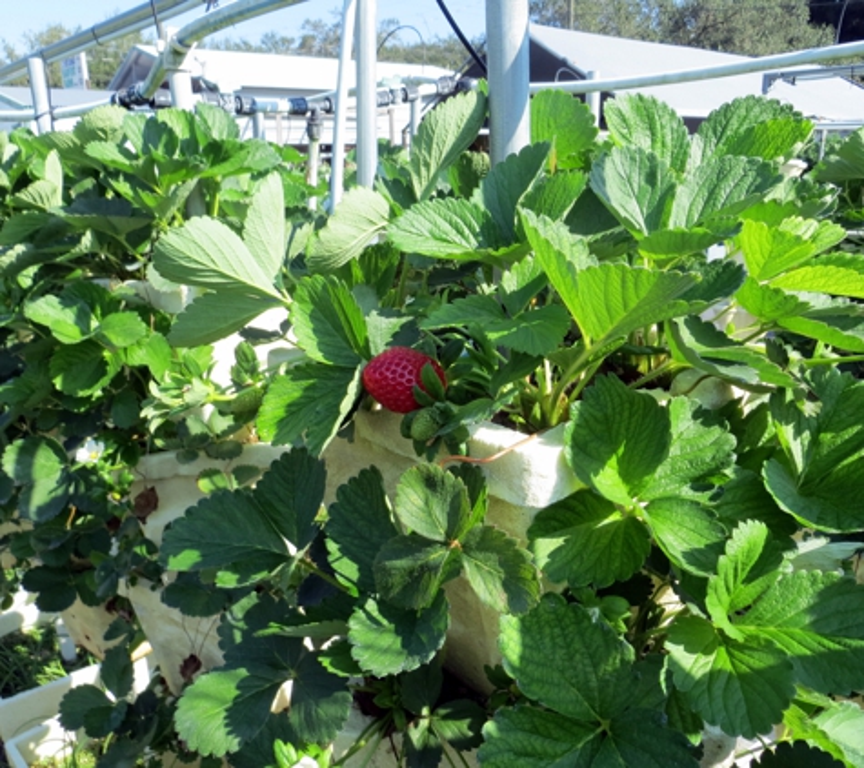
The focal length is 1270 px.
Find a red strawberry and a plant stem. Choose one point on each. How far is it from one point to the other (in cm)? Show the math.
Red strawberry: pixel (399, 377), depth ~ 61.9 cm
Plant stem: pixel (492, 457), depth ~ 61.3 cm
Gap across the image ~ 5.9 cm
Depth gap = 61.9 - 61.3 = 0.6 cm
Straight-line distance = sqrt(gap across the image**2 + depth gap**2) = sqrt(5.9**2 + 0.6**2) = 5.9 cm
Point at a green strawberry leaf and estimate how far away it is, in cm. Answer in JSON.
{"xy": [250, 525], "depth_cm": 69.1}
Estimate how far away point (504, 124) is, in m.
0.68
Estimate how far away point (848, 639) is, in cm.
55.3
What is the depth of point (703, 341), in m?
0.59
